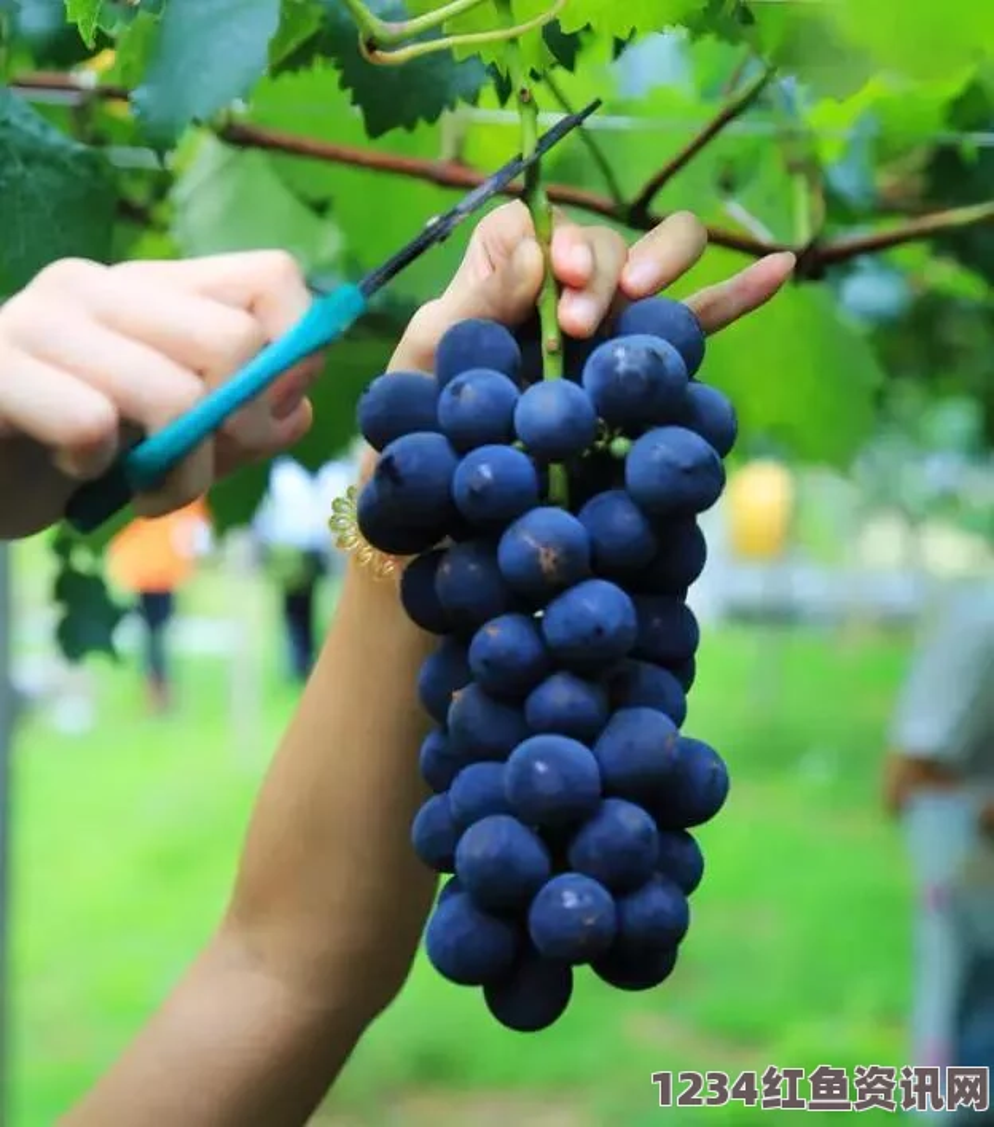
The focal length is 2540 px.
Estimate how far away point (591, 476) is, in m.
0.659
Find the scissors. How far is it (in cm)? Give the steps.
Pixel: (281, 354)
Edges: (70, 521), (596, 101)
Size in pixels = √((596 - 70)² + (521 - 101)²) = 673 px
Physical size ≈ 16.9 cm
Depth = focal length · physical size / size in pixels = 2540 · 16.9 / 673 = 63.8 cm
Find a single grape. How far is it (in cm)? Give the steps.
Pixel: (636, 382)
Edges: (583, 371), (684, 392)
Size in pixels = √((684 - 583)² + (392 - 371)²) = 103 px
Physical size ≈ 2.6 cm
Depth = focal length · physical size / size in pixels = 2540 · 2.6 / 103 = 64.1 cm
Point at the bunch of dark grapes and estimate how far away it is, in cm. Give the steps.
Pixel: (556, 642)
Edges: (556, 1017), (569, 343)
Size in pixels = √((569 - 556)² + (1017 - 343)²) = 674 px
Physical size ≈ 17.0 cm
Depth = focal length · physical size / size in pixels = 2540 · 17.0 / 674 = 64.1 cm
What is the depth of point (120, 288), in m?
0.665
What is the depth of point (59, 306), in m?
0.659
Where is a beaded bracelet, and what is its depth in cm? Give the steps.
Pixel: (356, 537)
Edges: (335, 499), (384, 578)
Size in pixels = √((384 - 335)² + (578 - 499)²) = 93 px
Physical size ≈ 2.7 cm
Depth = focal length · physical size / size in pixels = 2540 · 2.7 / 93 = 73.7 cm
